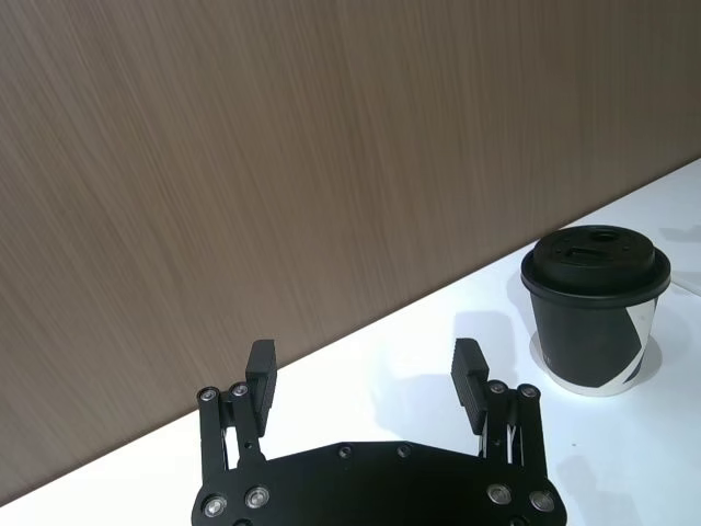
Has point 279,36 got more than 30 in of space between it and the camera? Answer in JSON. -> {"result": false}
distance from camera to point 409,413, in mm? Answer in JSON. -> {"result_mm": 340}
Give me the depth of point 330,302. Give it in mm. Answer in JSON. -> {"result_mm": 440}
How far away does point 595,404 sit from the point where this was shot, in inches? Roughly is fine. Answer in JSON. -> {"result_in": 12}
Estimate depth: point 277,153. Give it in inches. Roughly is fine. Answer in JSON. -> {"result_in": 15}
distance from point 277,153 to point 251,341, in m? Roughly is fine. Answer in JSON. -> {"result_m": 0.18}
